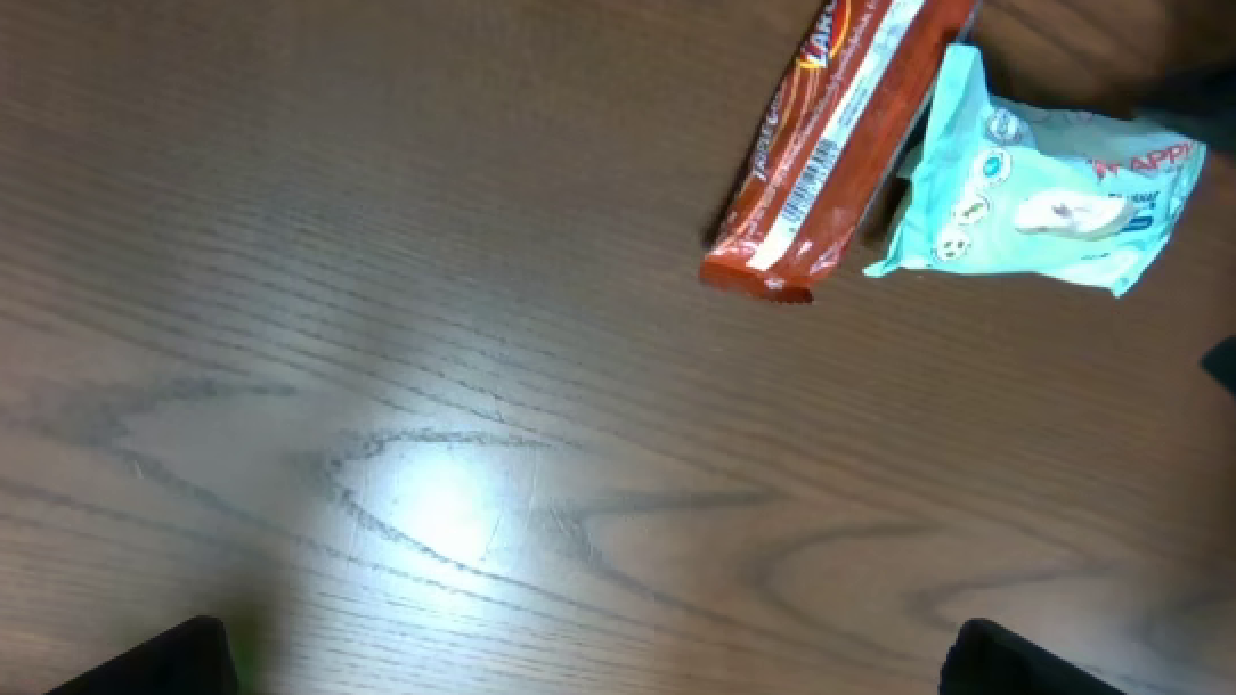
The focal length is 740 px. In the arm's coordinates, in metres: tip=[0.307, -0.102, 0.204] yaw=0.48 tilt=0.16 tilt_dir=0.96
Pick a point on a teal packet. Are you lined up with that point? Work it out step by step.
Teal packet: at (1050, 190)
Going straight down, the gripper lands at: (506, 281)
Offset right in the image ~ 0.190 m
Offset up in the image ~ 0.041 m
Image right, in the arm's axes = (cos(yaw), sin(yaw)) = (cos(0.48), sin(0.48)) = (0.887, 0.462)
Image up, in the arm's axes = (-sin(yaw), cos(yaw)) = (-0.462, 0.887)
Move = offset right * image right + offset up * image up = 0.190 * (0.887, 0.462) + 0.041 * (-0.462, 0.887) = (0.150, 0.124) m
Goal = tip + move = (0.307, -0.102) + (0.150, 0.124) = (0.457, 0.022) m
Length of the move = sqrt(0.150**2 + 0.124**2) = 0.195 m
Lined up (within 0.02 m)? 0.195 >= 0.02, so no
